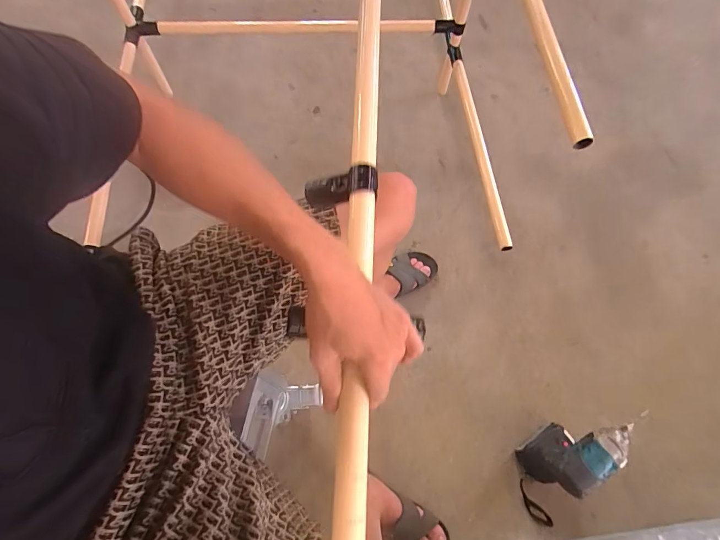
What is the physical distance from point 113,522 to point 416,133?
1.139 m

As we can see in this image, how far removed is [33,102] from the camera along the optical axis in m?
0.241

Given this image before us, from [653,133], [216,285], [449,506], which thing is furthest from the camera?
[653,133]

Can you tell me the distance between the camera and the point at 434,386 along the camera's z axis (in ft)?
3.045

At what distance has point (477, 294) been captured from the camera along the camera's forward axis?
1.038 m

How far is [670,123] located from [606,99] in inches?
8.31

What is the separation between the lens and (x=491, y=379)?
93.2cm

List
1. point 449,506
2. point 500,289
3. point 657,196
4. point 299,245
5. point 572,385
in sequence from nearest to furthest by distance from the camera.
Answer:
point 299,245, point 449,506, point 572,385, point 500,289, point 657,196

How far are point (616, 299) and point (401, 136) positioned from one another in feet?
2.406

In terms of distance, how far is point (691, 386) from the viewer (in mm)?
916

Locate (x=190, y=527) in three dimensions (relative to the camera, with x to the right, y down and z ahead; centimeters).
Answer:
(-17.0, 25.7, 41.0)

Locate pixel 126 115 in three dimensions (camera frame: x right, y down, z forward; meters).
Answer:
(-0.182, -0.121, 0.321)

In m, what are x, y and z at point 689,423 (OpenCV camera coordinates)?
(0.693, 0.322, 0.861)

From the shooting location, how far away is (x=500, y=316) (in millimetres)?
1016

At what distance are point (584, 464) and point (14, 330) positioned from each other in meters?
0.746

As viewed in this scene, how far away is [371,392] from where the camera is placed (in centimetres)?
34.9

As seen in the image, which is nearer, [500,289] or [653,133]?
[500,289]

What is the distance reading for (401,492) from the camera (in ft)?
2.773

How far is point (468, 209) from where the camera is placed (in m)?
1.119

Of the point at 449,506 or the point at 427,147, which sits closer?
the point at 449,506

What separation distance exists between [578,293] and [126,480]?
1.028 metres

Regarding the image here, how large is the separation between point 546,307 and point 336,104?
83.3 cm

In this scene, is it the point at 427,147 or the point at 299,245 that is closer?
the point at 299,245
